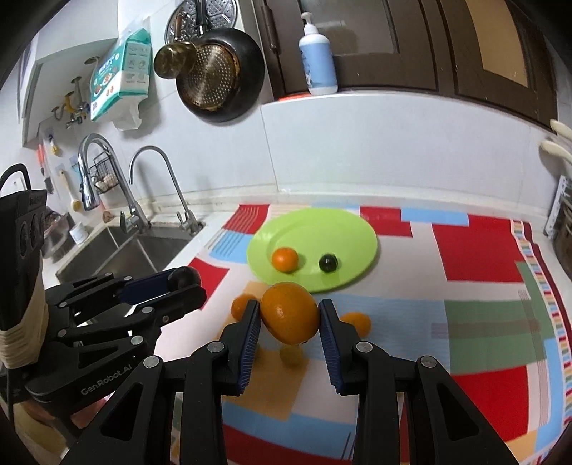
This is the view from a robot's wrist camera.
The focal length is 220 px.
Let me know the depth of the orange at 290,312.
roughly 10.1 cm
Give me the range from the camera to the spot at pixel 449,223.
roughly 35.2 cm
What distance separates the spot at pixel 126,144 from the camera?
roughly 55.2 cm
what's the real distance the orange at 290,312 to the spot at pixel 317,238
roughly 30.1 cm
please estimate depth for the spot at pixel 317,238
roughly 39.4 cm
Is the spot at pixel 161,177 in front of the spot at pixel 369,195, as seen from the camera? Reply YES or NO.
NO
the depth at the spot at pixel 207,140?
roughly 46.7 cm
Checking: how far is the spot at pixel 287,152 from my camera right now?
roughly 43.3 cm
